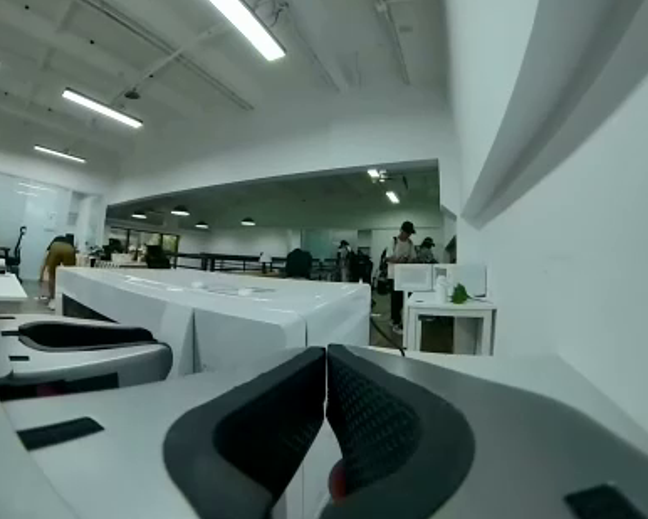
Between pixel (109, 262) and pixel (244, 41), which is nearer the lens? pixel (244, 41)
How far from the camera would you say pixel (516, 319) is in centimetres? approx. 107 cm
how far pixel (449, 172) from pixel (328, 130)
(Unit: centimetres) approx. 154 cm
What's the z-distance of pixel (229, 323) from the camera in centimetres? approx. 17 cm
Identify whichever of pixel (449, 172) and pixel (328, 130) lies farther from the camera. pixel (328, 130)
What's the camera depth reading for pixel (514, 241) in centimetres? approx. 109 cm
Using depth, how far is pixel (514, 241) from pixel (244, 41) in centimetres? approx. 303 cm
